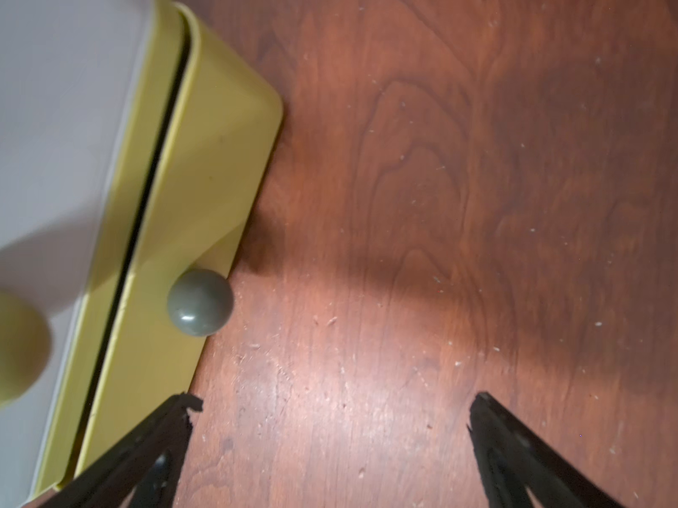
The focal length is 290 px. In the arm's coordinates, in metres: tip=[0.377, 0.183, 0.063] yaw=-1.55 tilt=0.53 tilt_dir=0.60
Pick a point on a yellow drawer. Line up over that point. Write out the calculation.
Yellow drawer: at (202, 153)
Going straight down, the gripper lands at: (364, 355)
Gap right in the image ≈ -0.054 m
Gap up in the image ≈ 0.085 m
Image right, in the arm's axes = (cos(yaw), sin(yaw)) = (cos(-1.55), sin(-1.55)) = (0.021, -1.000)
Image up, in the arm's axes = (-sin(yaw), cos(yaw)) = (1.000, 0.021)
Move = gap right × image right + gap up × image up = -0.054 × (0.021, -1.000) + 0.085 × (1.000, 0.021) = (0.084, 0.056) m
Goal = tip + move = (0.377, 0.183) + (0.084, 0.056) = (0.461, 0.239) m
Distance to move = √(0.084² + 0.056²) = 0.101 m
Lined up to begin with (within 0.02 m)? 0.101 ≥ 0.02, so no
